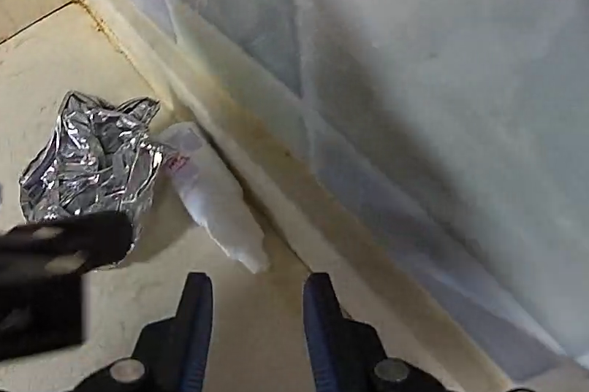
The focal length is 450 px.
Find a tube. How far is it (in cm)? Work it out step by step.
Pixel: (215, 198)
Edge pixels: (167, 128), (262, 271)
Size in pixels = sqrt((262 - 167)**2 + (271 - 128)**2) = 172 px
Actual size ~ 7.3 cm
Distance from the camera = focal length * actual size / size in pixels = 450 * 7.3 / 172 = 19.1 cm
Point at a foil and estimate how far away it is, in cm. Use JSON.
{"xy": [86, 169], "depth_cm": 17.9}
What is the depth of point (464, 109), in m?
0.07
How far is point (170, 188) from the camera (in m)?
0.21
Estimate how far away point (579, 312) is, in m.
0.07
